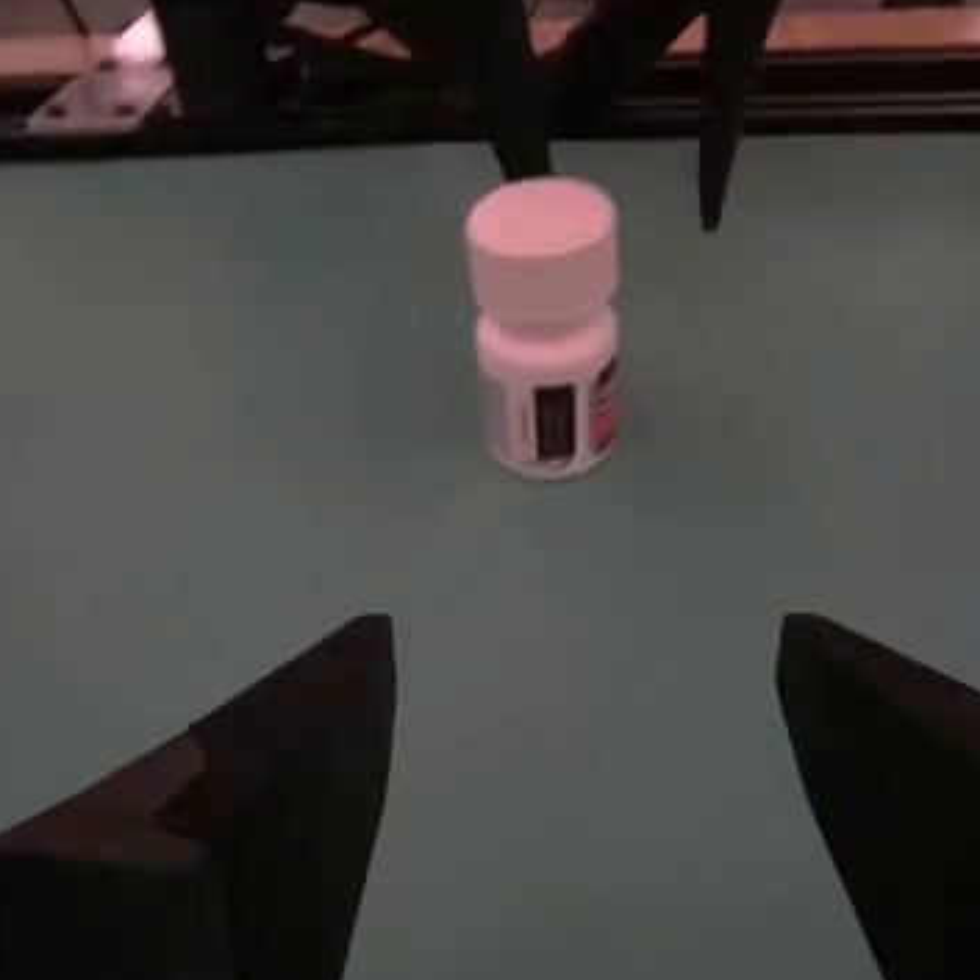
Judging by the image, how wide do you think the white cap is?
0.032m
